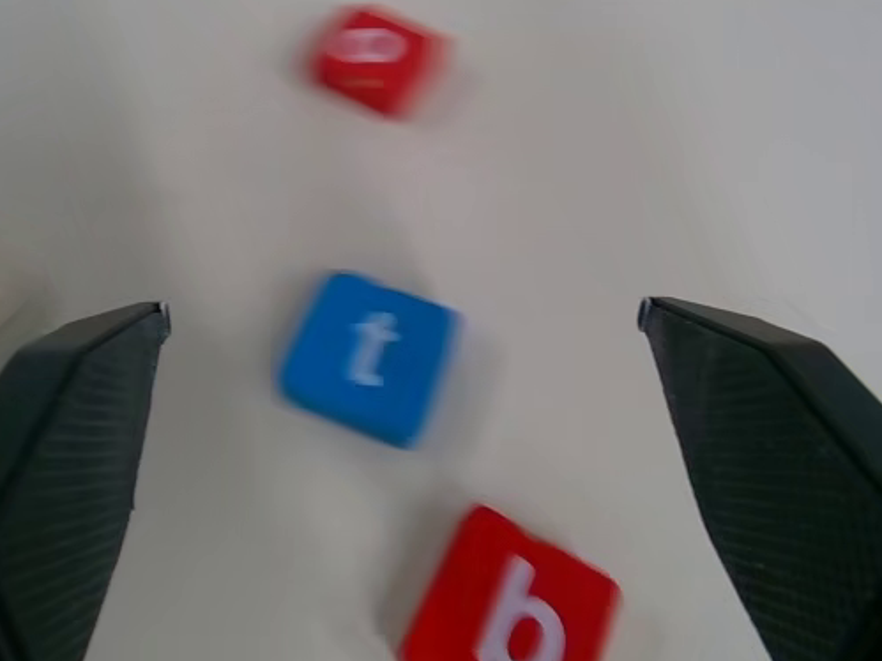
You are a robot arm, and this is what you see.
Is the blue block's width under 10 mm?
Nope

